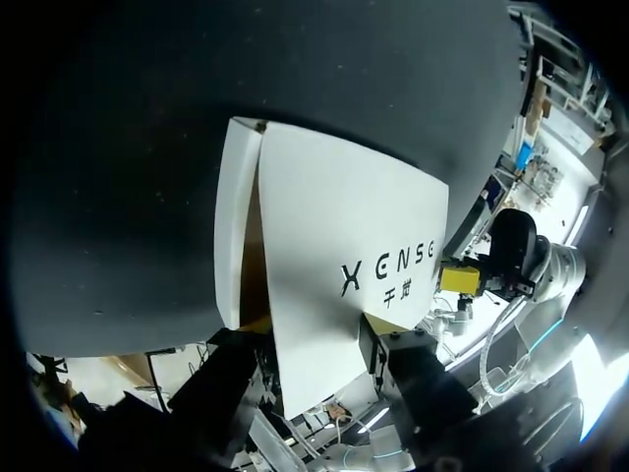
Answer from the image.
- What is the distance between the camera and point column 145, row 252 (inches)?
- 3.5 in.
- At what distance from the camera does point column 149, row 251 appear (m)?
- 0.090 m.
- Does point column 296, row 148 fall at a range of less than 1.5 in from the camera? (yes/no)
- No.
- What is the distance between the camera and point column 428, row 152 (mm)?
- 193 mm.
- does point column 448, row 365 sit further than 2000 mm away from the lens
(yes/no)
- Yes.
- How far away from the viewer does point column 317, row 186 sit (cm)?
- 7.6 cm.
